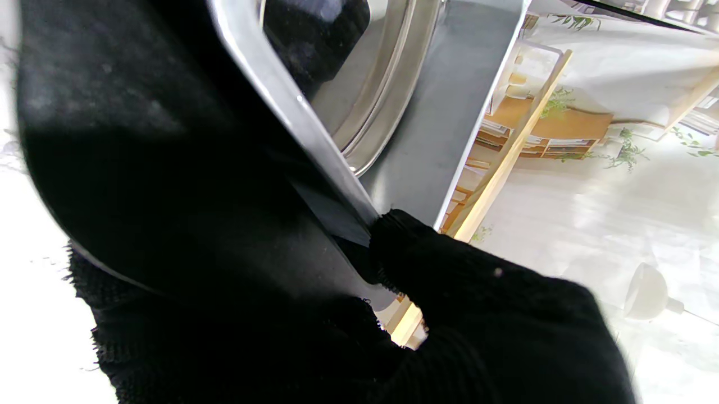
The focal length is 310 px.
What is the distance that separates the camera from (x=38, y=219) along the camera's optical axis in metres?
0.171

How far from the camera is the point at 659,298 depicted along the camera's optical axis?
2.130 ft

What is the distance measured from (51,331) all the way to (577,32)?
1601 mm

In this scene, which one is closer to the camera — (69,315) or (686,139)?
(69,315)

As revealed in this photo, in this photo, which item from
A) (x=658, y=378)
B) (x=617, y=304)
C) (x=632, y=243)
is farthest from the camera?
(x=632, y=243)

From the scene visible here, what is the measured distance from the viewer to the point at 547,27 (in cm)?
120.6

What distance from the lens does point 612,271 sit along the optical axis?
70.4cm

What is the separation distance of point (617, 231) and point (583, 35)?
823mm

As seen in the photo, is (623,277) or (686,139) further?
(686,139)

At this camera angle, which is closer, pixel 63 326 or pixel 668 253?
pixel 63 326

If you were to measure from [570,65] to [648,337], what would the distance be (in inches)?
38.94

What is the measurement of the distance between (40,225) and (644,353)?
0.917 m

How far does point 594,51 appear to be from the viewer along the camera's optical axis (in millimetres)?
1101

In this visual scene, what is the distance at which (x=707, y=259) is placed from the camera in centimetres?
66.9

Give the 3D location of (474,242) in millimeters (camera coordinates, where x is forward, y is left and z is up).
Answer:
(869, -346, -108)

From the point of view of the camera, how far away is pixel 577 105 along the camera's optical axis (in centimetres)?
108.0

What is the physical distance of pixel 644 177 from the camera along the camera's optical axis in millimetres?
832

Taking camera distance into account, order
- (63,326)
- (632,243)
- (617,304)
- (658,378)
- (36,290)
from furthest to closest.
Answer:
1. (632,243)
2. (617,304)
3. (658,378)
4. (63,326)
5. (36,290)

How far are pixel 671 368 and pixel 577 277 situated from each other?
0.219 m

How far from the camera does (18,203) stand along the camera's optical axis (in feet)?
0.523

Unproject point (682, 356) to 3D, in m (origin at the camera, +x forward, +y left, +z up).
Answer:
(0.583, -0.643, -0.295)

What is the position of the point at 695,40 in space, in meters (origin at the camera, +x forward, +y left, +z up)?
(0.982, -1.128, 0.543)

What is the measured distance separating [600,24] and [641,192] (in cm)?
74.2
